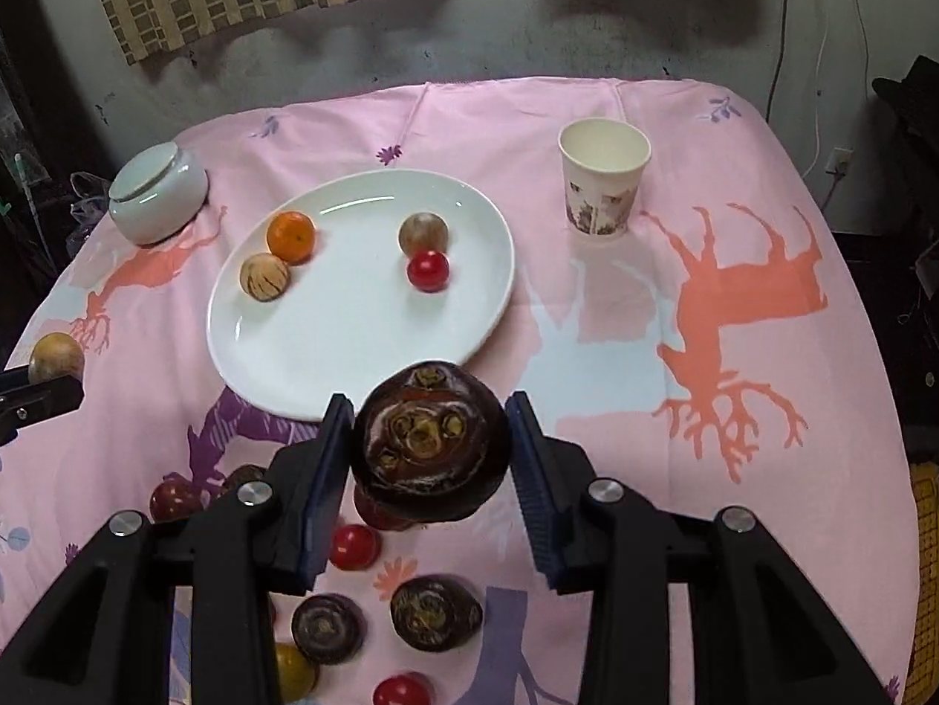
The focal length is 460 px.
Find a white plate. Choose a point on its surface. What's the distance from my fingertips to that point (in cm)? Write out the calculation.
Where the fingertips would meet: pixel (436, 417), depth ≈ 12.9 cm
White plate: pixel (349, 323), depth ≈ 35.7 cm
Ahead = object depth − fingertip depth = 35.7 − 12.9 = 22.8 cm
Right of the fingertips ≈ -6.7 cm
Down from the fingertips ≈ -1.1 cm
Distance = √(ahead² + right² + down²) = √(22.8² + (-6.7)² + (-1.1)²) = 23.8 cm
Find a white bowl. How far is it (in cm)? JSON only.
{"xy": [155, 195], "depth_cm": 46.0}
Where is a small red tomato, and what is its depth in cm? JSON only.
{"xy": [428, 269], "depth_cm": 34.5}
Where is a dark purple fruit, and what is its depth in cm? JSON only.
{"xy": [431, 443], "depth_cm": 10.5}
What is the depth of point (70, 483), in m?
0.30
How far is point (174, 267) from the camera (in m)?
0.45
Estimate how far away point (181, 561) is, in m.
0.06
